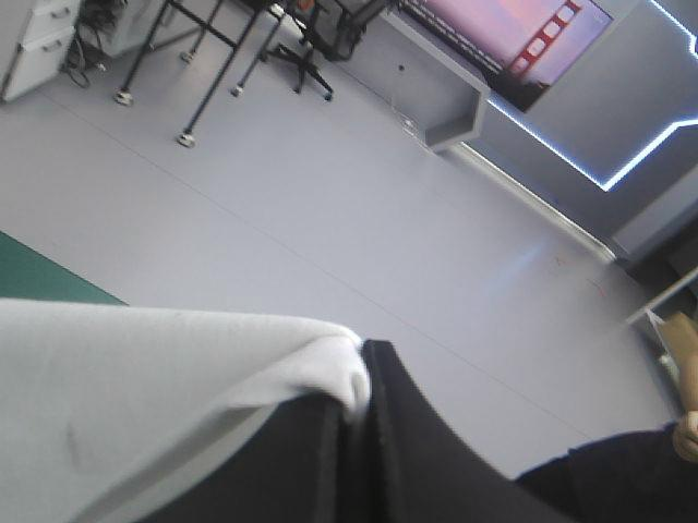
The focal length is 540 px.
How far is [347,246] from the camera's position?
281.3cm

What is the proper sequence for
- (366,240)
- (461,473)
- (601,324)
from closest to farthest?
1. (461,473)
2. (366,240)
3. (601,324)

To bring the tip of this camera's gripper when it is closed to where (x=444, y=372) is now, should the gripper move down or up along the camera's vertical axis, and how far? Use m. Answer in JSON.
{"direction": "down", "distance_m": 0.597}

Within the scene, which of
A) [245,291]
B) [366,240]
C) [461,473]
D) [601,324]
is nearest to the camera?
[461,473]

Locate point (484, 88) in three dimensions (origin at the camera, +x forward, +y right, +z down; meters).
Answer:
(4.540, 1.148, -1.239)

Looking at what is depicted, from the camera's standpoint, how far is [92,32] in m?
2.66

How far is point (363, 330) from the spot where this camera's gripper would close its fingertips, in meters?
2.28

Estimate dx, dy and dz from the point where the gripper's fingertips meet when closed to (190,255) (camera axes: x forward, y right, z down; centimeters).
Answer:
(198.6, -61.7, 4.3)

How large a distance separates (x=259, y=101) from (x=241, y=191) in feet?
3.61

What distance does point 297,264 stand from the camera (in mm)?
2453

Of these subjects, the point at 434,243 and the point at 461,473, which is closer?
the point at 461,473

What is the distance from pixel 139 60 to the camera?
8.897 ft

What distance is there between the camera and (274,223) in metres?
2.59

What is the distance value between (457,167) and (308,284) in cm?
289.6

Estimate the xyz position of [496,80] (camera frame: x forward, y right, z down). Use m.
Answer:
(4.764, 1.309, -1.376)

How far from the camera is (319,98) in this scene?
4.18 meters

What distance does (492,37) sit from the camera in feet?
15.12

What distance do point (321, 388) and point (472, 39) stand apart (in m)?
4.97

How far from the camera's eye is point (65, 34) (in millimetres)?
2318

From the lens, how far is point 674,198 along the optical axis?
4829mm

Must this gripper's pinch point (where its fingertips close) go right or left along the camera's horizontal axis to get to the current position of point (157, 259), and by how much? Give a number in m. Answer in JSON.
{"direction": "left", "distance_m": 0.703}

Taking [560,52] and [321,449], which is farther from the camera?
[560,52]

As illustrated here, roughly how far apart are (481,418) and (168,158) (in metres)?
1.85

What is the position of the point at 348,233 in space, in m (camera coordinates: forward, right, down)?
(2.924, 0.003, -0.014)

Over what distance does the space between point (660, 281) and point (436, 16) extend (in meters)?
3.24

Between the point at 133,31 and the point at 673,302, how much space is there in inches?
185.76

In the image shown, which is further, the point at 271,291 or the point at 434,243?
the point at 434,243
